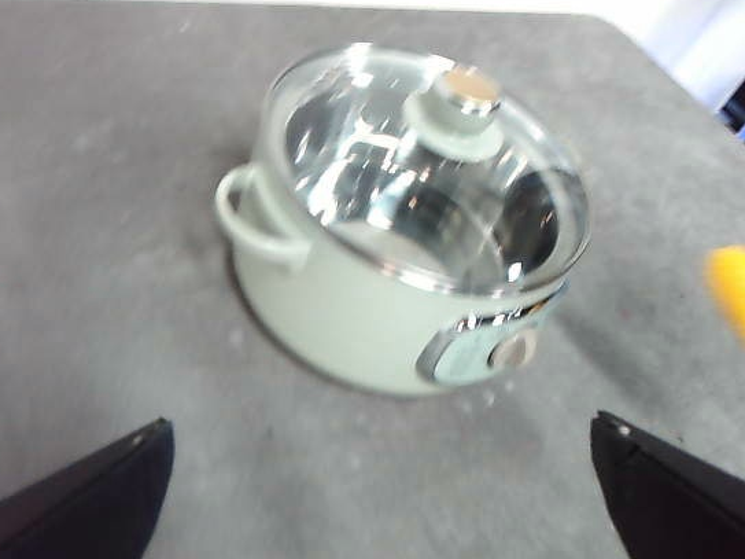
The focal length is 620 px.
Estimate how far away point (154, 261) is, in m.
0.474
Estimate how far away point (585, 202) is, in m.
0.456
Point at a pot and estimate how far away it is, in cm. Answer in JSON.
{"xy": [387, 309], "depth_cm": 36.8}
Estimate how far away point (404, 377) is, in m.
0.417
